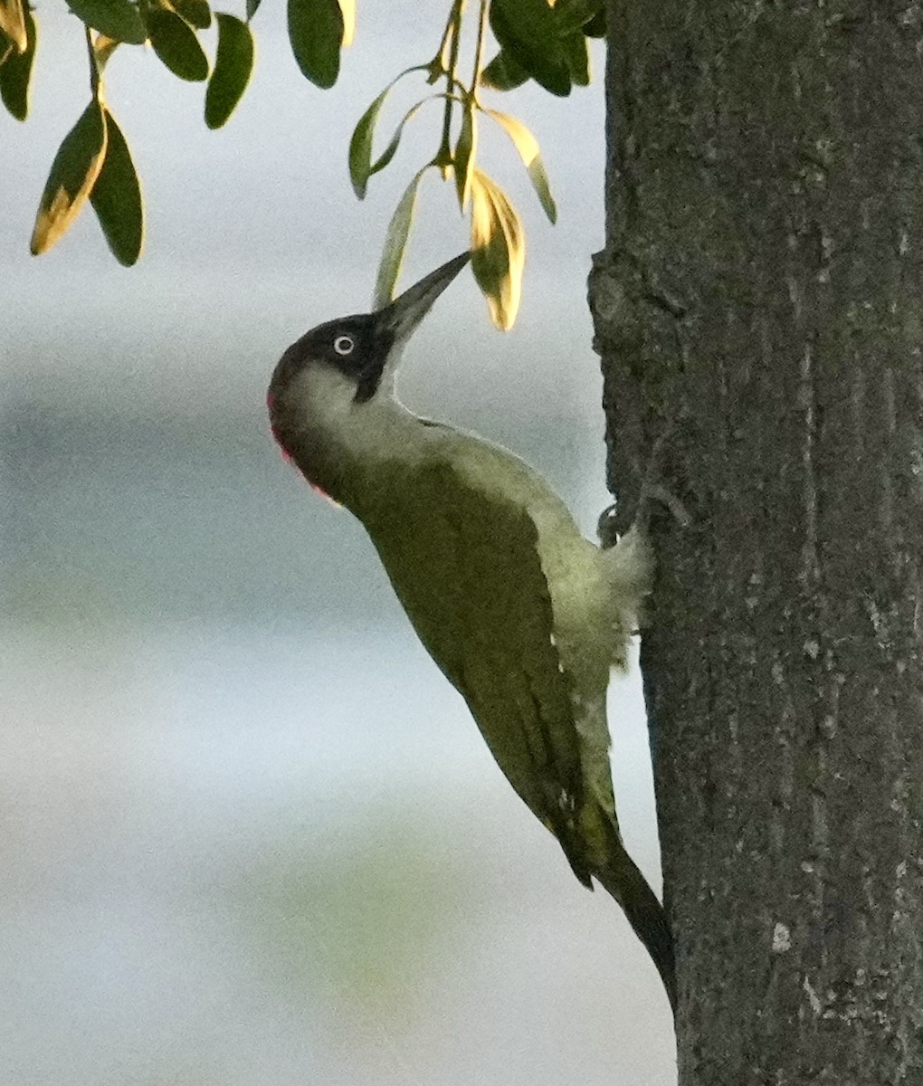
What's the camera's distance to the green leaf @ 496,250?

90.2 centimeters.

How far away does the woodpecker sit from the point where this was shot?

98.8 centimeters.

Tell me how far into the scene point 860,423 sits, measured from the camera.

78.6 centimeters.

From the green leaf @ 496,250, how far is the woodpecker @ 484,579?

14.6 centimeters.

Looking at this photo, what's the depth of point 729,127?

80.9 centimeters.

